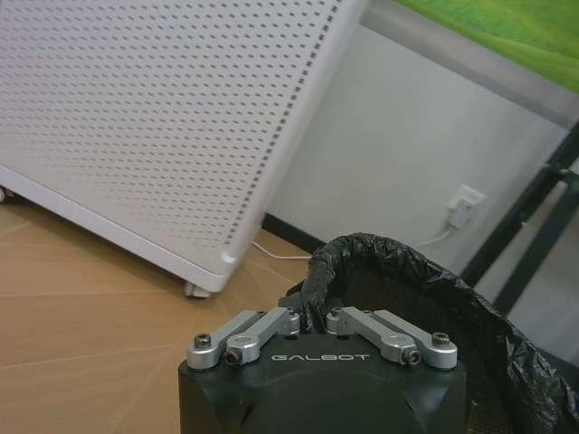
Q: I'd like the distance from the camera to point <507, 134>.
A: Seen from the camera, point <507, 134> lies at a depth of 100.7 cm.
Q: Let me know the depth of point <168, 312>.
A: The camera is separated from point <168, 312> by 69.9 cm.
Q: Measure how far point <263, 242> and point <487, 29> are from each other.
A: Straight-line distance, point <263, 242> to point <487, 29>: 85.7 cm.
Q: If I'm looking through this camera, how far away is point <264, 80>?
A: Looking through the camera, point <264, 80> is about 56.9 cm away.
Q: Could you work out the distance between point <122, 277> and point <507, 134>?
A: The 3D distance between point <122, 277> and point <507, 134> comes to 106.3 cm.
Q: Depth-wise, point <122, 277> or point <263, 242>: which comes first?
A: Looking at point <122, 277> and point <263, 242>, what sits nearer the lens is point <122, 277>.
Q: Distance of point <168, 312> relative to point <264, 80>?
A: Straight-line distance, point <264, 80> to point <168, 312>: 47.0 cm.
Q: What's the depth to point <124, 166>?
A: The camera sees point <124, 166> at a depth of 65.5 cm.
